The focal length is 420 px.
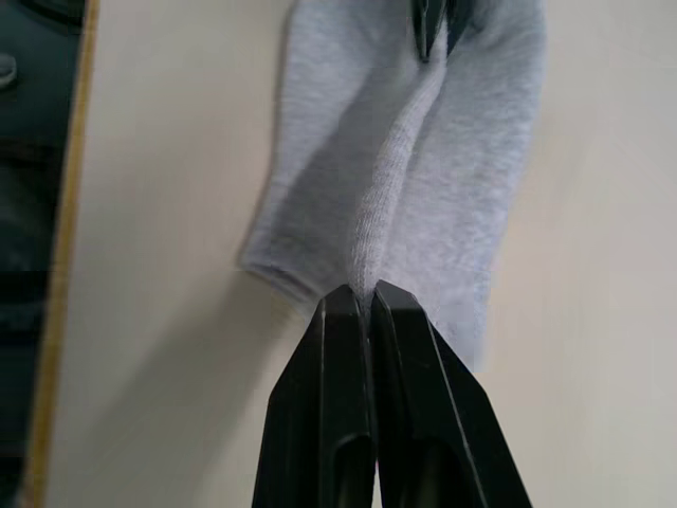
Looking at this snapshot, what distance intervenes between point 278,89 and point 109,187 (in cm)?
8.0

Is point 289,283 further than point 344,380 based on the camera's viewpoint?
Yes

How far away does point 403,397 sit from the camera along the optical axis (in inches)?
2.43

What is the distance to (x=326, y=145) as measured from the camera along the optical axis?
0.16 m

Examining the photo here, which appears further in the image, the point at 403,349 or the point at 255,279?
the point at 255,279

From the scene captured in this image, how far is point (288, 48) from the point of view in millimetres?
187

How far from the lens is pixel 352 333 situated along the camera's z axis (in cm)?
7.1

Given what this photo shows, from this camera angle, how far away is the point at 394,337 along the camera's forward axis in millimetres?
71

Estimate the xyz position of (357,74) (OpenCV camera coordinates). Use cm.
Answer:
(0.7, -7.4, 17.2)

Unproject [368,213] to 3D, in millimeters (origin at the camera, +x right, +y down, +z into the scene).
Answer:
(7, -9, 102)

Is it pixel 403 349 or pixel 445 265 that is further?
pixel 445 265

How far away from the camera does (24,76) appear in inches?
35.44

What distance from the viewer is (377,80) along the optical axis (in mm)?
167

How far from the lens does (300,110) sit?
0.17 meters

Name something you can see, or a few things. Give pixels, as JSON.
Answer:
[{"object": "socks", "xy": [403, 180]}]

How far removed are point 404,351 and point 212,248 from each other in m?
0.11

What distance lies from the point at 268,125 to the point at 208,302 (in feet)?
0.26

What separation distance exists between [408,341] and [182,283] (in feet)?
0.34
